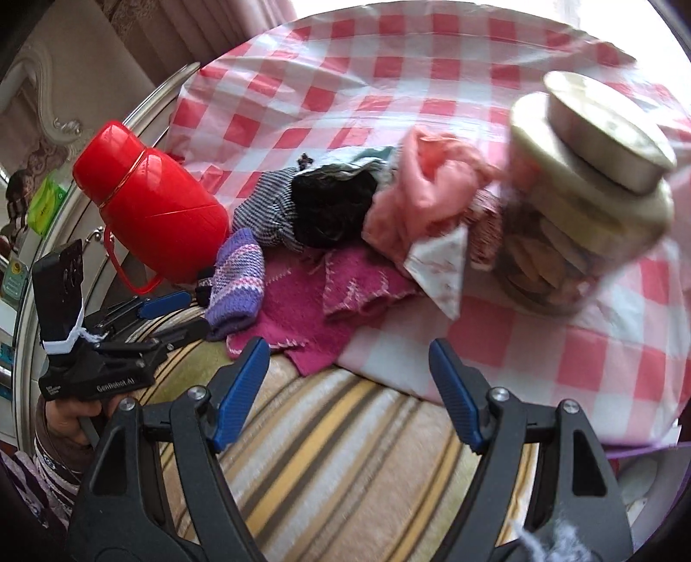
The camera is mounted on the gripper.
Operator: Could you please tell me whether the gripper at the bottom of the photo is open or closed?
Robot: The gripper is open.
Operator: distance camera the magenta cloth at x=302, y=311
A rough figure will do.
Robot: approx. 0.24m
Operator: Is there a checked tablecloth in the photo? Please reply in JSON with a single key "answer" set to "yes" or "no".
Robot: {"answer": "yes"}
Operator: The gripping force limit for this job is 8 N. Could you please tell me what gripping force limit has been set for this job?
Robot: The gripping force limit is 8 N.
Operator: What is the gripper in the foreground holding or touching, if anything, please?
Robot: The gripper in the foreground isn't holding anything.
